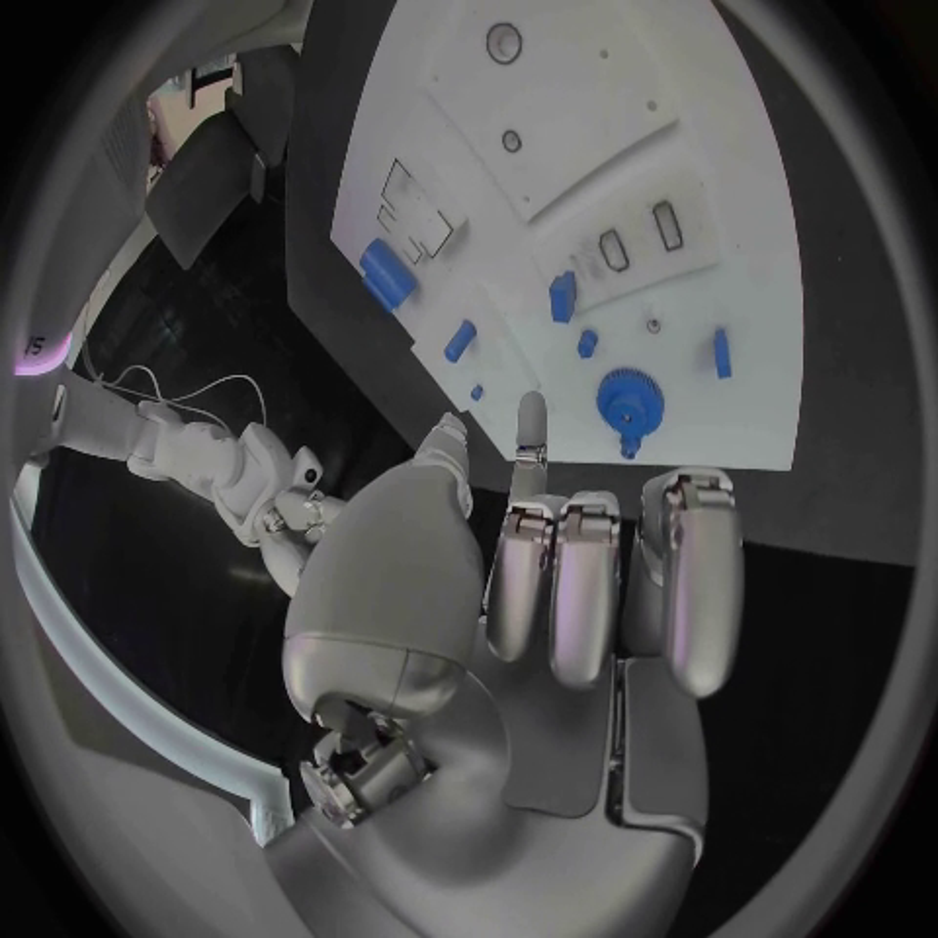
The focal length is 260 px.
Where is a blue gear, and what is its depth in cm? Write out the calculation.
Position in the image: (626, 405)
Opposite edges: (613, 369), (648, 435)
Size in the image = √((648 − 613)² + (435 − 369)²) = 75 px
Physical size ≈ 5.6 cm
Depth = focal length × physical size ÷ size in the image = 260 × 5.6 ÷ 75 = 19.4 cm
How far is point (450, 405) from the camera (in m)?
0.404
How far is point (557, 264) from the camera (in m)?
0.156
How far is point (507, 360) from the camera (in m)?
0.252
